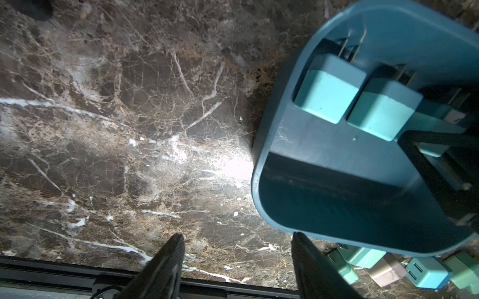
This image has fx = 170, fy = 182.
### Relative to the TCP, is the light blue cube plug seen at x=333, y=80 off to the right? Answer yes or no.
yes

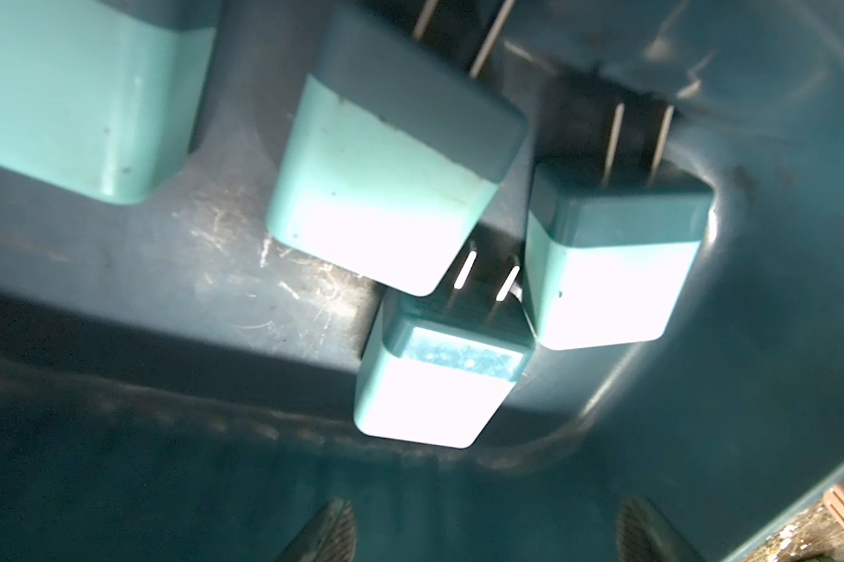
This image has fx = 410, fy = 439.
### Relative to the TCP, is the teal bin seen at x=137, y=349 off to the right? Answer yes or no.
no

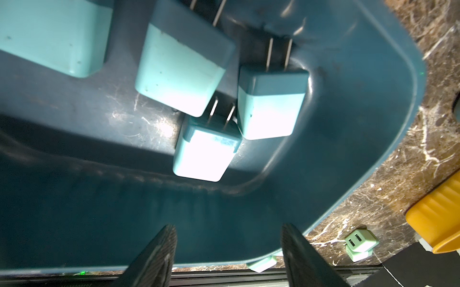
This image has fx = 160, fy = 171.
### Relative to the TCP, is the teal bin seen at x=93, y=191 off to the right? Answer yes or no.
no

